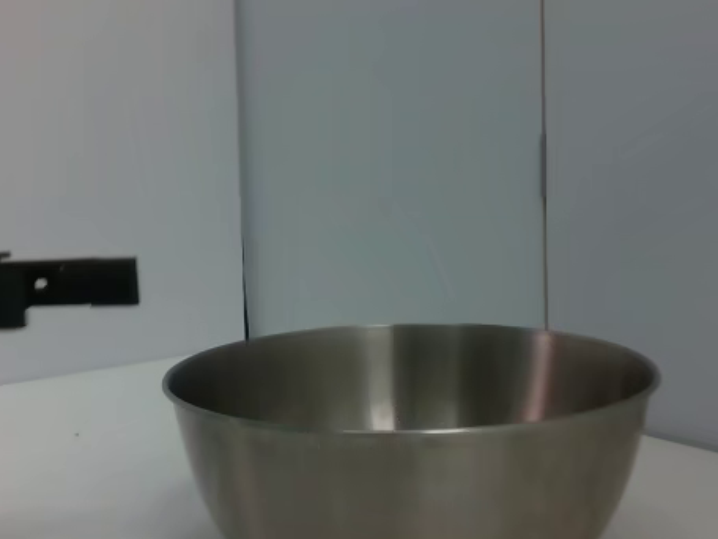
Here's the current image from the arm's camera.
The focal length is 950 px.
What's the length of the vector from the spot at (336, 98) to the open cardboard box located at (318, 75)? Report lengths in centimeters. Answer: This image doesn't seem to have an open cardboard box in it.
At which pixel can you see the bowl, and how far away, in centimeters? Answer: (413, 462), 34.5 cm
the depth at the spot at (503, 65)? Report lengths in centimeters. Answer: 69.8 cm
